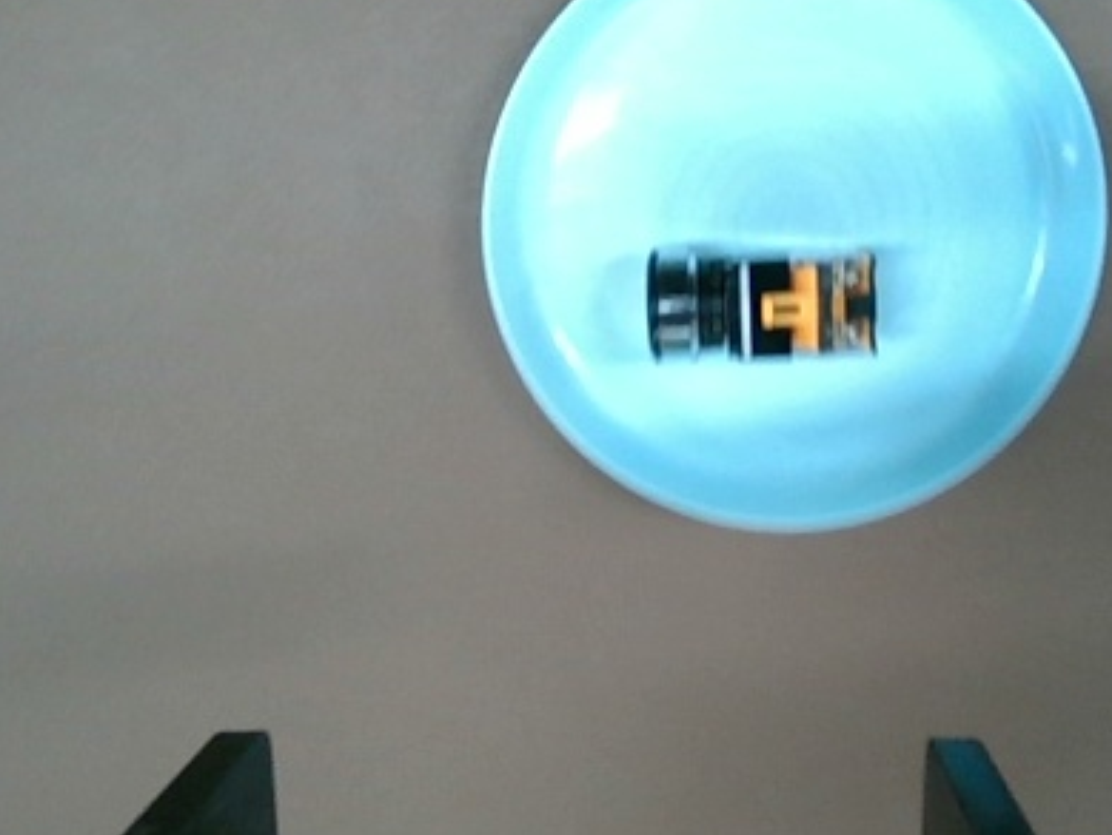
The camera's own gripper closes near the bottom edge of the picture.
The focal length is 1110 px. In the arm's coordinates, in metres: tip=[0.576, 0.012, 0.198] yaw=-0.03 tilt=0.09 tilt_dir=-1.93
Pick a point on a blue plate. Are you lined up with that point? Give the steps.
Blue plate: pixel (802, 75)
Going straight down, the gripper lands at: (653, 472)
Offset right in the image ≈ 0.047 m
Offset up in the image ≈ 0.121 m
Image right, in the arm's axes = (cos(yaw), sin(yaw)) = (cos(-0.03), sin(-0.03)) = (1.000, -0.030)
Image up, in the arm's axes = (-sin(yaw), cos(yaw)) = (0.030, 1.000)
Move = offset right · image right + offset up · image up = 0.047 · (1.000, -0.030) + 0.121 · (0.030, 1.000) = (0.051, 0.120) m
Target = tip + move = (0.576, 0.012) + (0.051, 0.120) = (0.627, 0.132) m
Distance to move = √(0.051² + 0.120²) = 0.130 m
Lined up (within 0.02 m)? 0.130 ≥ 0.02, so no
